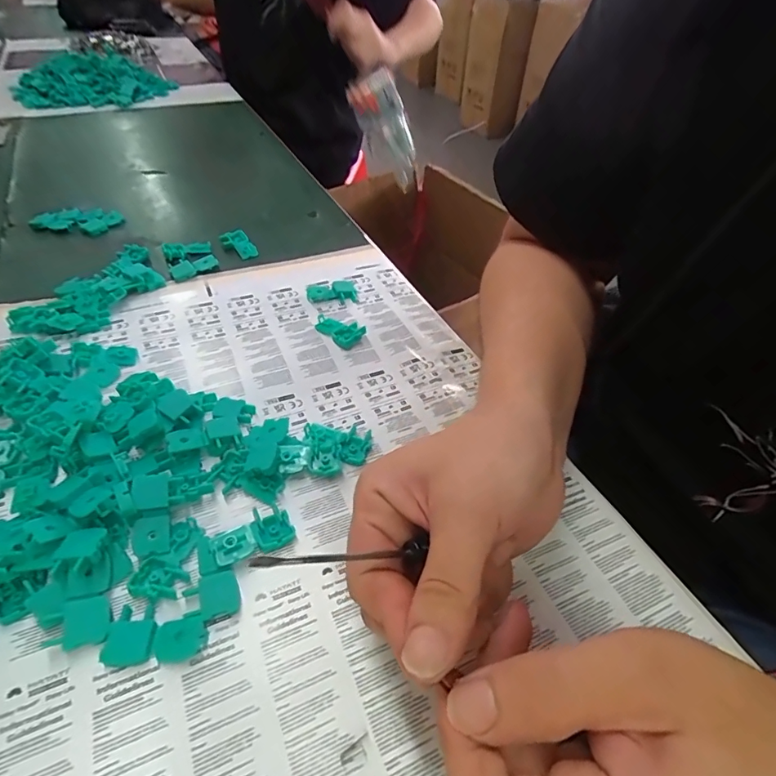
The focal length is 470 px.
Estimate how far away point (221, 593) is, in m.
0.230
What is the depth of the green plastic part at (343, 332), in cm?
38.4
